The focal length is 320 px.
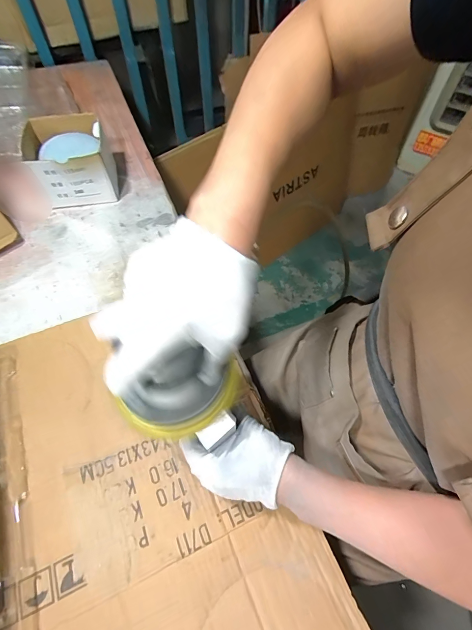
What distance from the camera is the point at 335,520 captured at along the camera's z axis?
10.42 inches

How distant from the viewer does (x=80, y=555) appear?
33.8 centimetres

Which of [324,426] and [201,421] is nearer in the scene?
[201,421]

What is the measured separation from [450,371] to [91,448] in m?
0.400

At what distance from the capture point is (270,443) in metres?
0.306

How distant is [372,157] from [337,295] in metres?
0.948

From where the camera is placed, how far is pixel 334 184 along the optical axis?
1.687 m

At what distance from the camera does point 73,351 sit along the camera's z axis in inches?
18.75

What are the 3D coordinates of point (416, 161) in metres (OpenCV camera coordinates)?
(0.774, -0.646, 1.364)

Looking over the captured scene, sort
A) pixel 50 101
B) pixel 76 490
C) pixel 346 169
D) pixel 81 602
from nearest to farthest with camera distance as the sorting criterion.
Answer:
pixel 81 602
pixel 76 490
pixel 50 101
pixel 346 169

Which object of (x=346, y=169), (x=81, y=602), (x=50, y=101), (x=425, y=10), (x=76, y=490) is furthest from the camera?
(x=346, y=169)

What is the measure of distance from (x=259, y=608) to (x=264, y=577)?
26 mm

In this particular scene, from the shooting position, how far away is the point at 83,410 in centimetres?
42.3

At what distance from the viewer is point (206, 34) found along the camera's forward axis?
108.7cm

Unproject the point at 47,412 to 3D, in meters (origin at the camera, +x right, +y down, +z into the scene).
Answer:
(-0.243, 0.129, 0.422)

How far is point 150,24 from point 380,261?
1.298m

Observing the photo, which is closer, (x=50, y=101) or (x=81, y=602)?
(x=81, y=602)

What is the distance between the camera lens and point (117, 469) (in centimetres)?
38.6

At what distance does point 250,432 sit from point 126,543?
191mm

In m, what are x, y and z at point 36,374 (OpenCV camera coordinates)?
(-0.275, 0.085, 0.454)

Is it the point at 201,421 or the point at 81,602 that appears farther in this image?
the point at 81,602

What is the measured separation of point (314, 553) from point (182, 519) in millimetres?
153

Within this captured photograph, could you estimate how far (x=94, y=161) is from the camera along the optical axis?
59.9 centimetres
